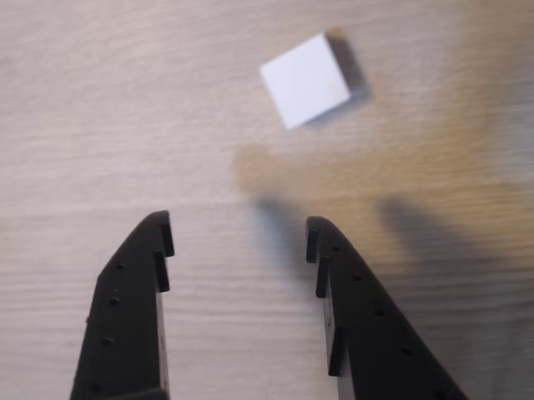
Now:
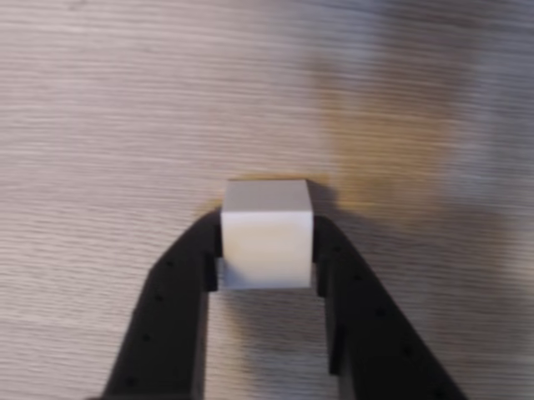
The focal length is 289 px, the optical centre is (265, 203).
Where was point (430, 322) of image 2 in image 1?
[454, 219]
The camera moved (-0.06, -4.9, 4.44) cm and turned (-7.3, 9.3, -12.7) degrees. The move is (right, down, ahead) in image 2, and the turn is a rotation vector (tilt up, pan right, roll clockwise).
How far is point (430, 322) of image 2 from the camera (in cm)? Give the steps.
Same point in image 1: (454, 219)
Lens distortion: small
With the camera's turn undone = (454, 219) rotated by (7.3, -9.3, 12.7) degrees = (389, 215)
Shift in y = 215 - 322 = -107 px
Pixels from centre = 215 - 203 = 12 px
Depth = (focal length · move down - pixels from centre · move ahead) / shift = (289 · (-4.9) - 12 · 4.44) / (-107) = (-1416.1 - 53.28) / (-107) = -1469.38 / (-107) = 13.7 cm
